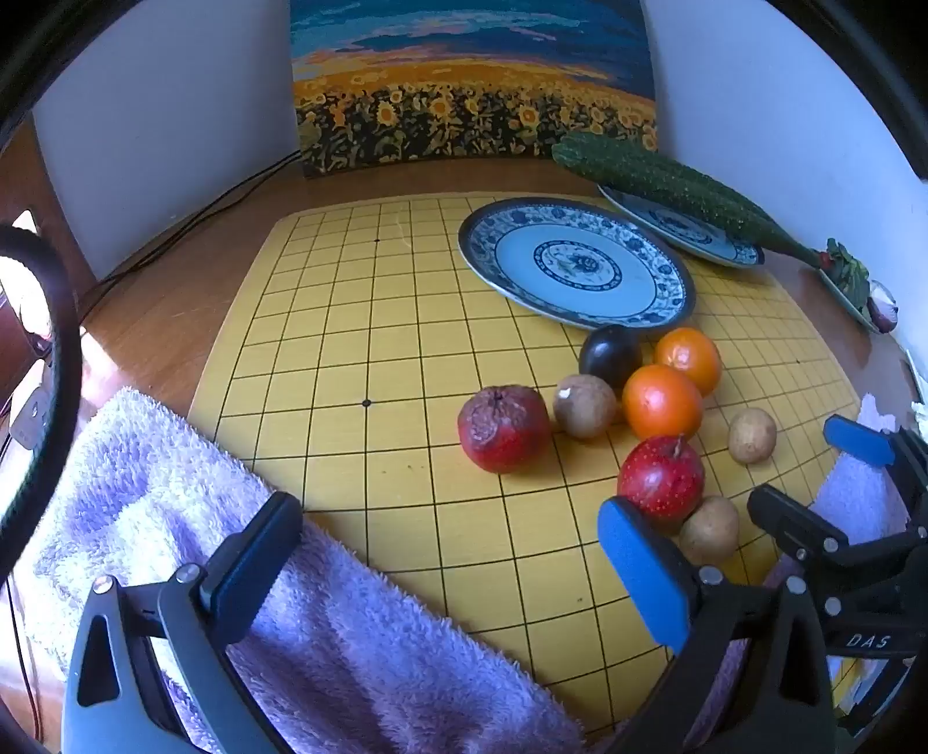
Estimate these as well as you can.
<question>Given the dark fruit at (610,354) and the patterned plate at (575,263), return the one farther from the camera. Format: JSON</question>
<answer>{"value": "patterned plate"}</answer>
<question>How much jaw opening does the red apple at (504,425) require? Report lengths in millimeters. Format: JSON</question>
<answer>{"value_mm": 29}</answer>
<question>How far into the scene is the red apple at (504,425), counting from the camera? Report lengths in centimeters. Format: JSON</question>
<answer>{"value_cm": 10.4}</answer>
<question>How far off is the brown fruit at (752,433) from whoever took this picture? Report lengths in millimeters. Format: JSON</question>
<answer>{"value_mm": 108}</answer>
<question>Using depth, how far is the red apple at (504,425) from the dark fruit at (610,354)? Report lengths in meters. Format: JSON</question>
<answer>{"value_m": 0.058}</answer>
